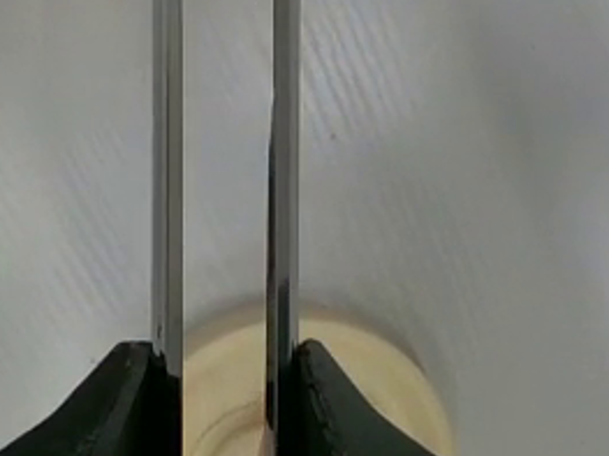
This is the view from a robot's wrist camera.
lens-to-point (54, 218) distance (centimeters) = 28.5
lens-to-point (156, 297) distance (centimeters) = 29.5
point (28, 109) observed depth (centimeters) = 27.9
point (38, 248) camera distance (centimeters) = 28.5
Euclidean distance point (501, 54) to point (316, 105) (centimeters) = 6.6
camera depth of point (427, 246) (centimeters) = 31.7
